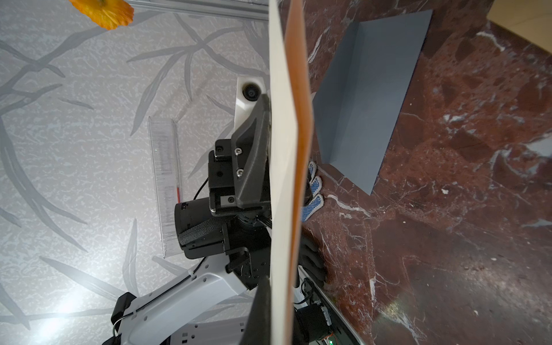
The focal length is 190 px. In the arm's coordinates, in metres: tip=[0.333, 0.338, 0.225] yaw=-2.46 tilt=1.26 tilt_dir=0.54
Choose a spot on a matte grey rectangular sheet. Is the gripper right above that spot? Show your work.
Matte grey rectangular sheet: pixel (373, 104)
Spot straight below the gripper: (526, 214)
Error right in the image ≈ -0.170 m
Error up in the image ≈ 0.078 m
Image right, in the arm's axes = (cos(yaw), sin(yaw)) = (cos(-2.46), sin(-2.46)) = (-0.777, -0.630)
Image up, in the arm's axes = (-sin(yaw), cos(yaw)) = (0.630, -0.777)
Move = error right × image right + error up × image up = -0.170 × (-0.777, -0.630) + 0.078 × (0.630, -0.777) = (0.181, 0.046) m
New position = tip + move = (0.333, 0.338) + (0.181, 0.046) = (0.514, 0.384) m
Length of the move = √(0.181² + 0.046²) = 0.187 m
Lined up (within 0.02 m)? 0.187 ≥ 0.02, so no
